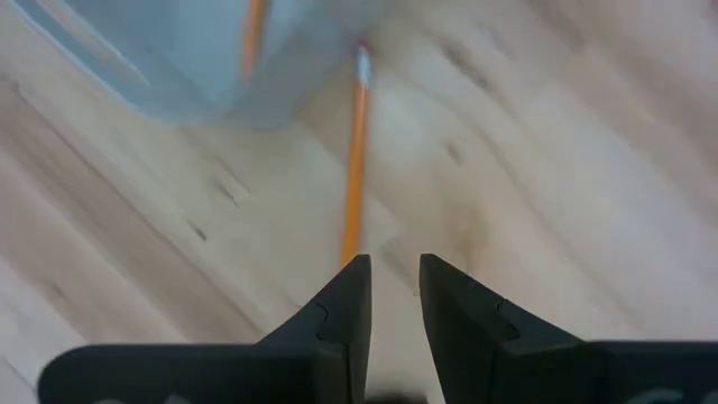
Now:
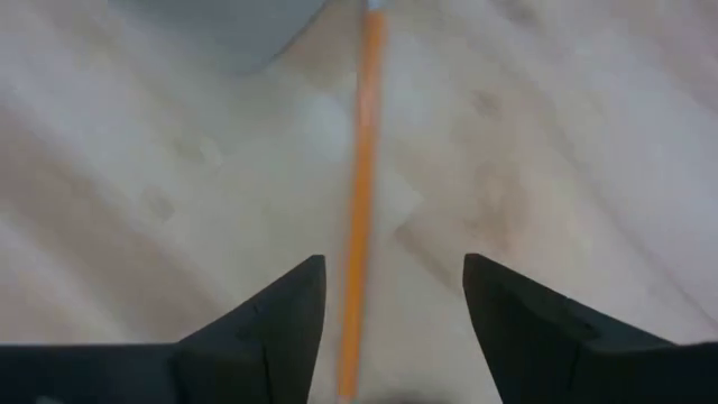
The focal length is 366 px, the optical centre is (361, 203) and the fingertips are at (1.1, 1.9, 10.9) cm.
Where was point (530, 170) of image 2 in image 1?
[491, 203]
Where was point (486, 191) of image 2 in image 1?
[455, 220]
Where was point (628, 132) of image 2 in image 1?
[572, 174]
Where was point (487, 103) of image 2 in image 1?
[455, 151]
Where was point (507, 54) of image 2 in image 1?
[471, 112]
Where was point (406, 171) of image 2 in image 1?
[390, 204]
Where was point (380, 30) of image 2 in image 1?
[367, 102]
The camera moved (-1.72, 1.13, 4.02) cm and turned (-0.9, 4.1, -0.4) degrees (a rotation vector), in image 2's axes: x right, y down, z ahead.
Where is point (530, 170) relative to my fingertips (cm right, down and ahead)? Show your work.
Match in image 1: (491, 203)
Lens distortion: small
Corrected for the turn = (491, 203) rotated by (0.9, -4.1, 0.4) degrees = (462, 198)
Disparity in x = 462 - 530 = -68 px
Pixels from centre = 462 - 361 = 101 px
Depth = (focal length * move right - pixels from centre * move ahead) / disparity = (366 * (-1.72) - 101 * 4.02) / (-68) = (-629.52 - 406.02) / (-68) = -1035.54 / (-68) = 15.2 cm
Right of the camera = (x - centre x) * depth / focal length = (530 - 361) * 15.2 / 366 = 7.0 cm
Down from the camera = (y - centre y) * depth / focal length = (170 - 203) * 15.2 / 366 = -1.4 cm
Offset = (right, down, depth) - fingertips = (7.0, -1.4, 15.2) - (1.1, 1.9, 10.9) = (5.9, -3.3, 4.3) cm
Between the fingers? no
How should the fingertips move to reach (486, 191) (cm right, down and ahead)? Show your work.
Match in image 1: (455, 220)
Lens distortion: small
Corrected for the turn = (455, 220) rotated by (0.9, -4.1, 0.4) degrees = (427, 215)
Disparity in x = 427 - 486 = -59 px
Pixels from centre = 427 - 361 = 66 px
Depth = (focal length * move right - pixels from centre * move ahead) / disparity = (366 * (-1.72) - 66 * 4.02) / (-59) = (-629.52 - 265.32) / (-59) = -894.84 / (-59) = 15.2 cm
Right of the camera = (x - centre x) * depth / focal length = (486 - 361) * 15.2 / 366 = 5.2 cm
Down from the camera = (y - centre y) * depth / focal length = (191 - 203) * 15.2 / 366 = -0.5 cm
Offset = (right, down, depth) - fingertips = (5.2, -0.5, 15.2) - (1.1, 1.9, 10.9) = (4.1, -2.4, 4.3) cm
Between the fingers? no
